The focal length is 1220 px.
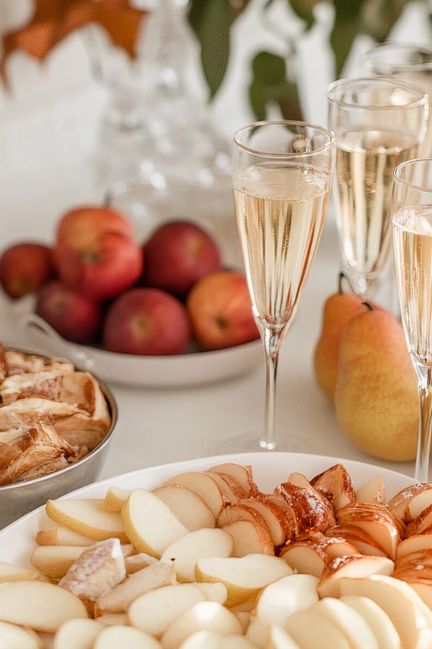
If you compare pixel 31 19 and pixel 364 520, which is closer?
pixel 364 520

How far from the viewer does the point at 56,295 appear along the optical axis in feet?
3.59

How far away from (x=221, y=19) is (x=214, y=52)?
0.04 meters

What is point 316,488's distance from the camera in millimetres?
837

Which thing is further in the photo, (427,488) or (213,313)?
(213,313)

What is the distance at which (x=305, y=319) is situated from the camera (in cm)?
121

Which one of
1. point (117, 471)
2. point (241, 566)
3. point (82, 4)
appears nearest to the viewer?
point (241, 566)

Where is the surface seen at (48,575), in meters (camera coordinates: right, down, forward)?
(-0.10, 0.15, 0.76)

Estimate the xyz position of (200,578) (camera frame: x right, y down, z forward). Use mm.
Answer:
(-9, 150, 734)

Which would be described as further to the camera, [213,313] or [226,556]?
[213,313]

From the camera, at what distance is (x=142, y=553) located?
29.8 inches

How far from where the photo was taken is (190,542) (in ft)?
2.50

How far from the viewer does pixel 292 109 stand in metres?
1.33

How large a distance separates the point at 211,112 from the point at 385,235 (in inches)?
26.5

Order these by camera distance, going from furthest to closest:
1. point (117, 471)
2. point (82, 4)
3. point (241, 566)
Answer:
point (82, 4)
point (117, 471)
point (241, 566)

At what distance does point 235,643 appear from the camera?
0.68 m

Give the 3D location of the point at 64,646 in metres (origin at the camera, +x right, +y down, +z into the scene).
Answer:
(-0.08, 0.17, 0.67)

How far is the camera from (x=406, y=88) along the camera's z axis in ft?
3.33

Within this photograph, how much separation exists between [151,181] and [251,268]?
57 cm

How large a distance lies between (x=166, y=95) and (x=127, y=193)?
0.13 metres

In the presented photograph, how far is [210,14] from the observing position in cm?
122

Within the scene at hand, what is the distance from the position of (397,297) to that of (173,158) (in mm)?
358

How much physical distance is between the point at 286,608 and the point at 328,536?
80 millimetres
